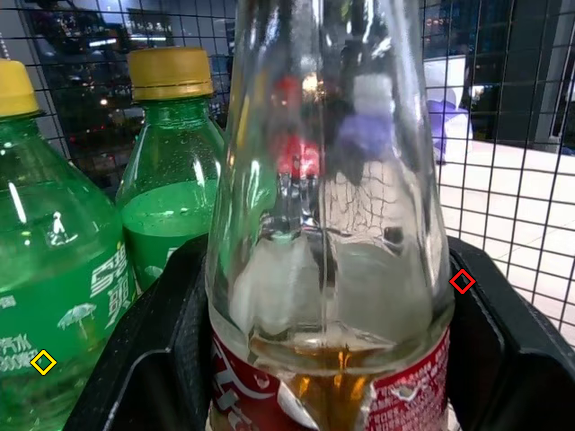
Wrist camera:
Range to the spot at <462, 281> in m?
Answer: 0.070 metres
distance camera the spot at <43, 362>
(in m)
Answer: 0.106 metres
